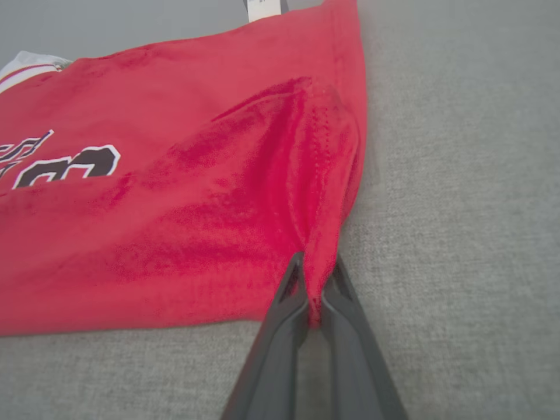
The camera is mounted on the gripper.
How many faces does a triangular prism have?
Five faces

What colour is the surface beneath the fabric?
The surface is grey.

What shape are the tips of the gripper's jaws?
Narrow and tapered

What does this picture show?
A gripper is pinching the edge of a red piece of fabric with dark, white-outlined lettering, lying on a plain grey surface.

Depth-wise, which is further back, the point at (367,283) or the garment located at (142,233)? Reply in plain English.
The garment located at (142,233) sits farther back.

